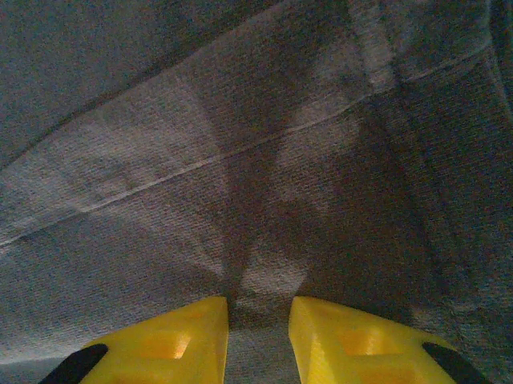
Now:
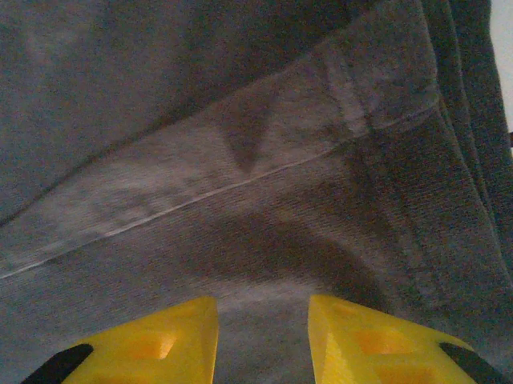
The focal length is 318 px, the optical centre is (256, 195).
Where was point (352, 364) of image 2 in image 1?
on the gripper
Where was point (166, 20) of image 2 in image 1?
out of view
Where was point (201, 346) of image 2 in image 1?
on the gripper
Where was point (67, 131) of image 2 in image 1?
[34, 90]
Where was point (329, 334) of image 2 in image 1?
on the gripper
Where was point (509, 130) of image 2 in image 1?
out of view
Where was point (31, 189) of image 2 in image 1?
out of view
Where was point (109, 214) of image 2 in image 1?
[83, 187]
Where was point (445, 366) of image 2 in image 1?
on the gripper
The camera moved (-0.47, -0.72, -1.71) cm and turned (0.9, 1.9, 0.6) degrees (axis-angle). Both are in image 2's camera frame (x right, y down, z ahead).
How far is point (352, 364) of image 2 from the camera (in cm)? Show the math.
Same point in image 1: it moves with the camera, so can't triangulate
Depth by eye ≈ 5.6 cm
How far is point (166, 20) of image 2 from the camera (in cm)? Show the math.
Same point in image 1: out of view, so can't triangulate
Depth by eye ≈ 9.4 cm
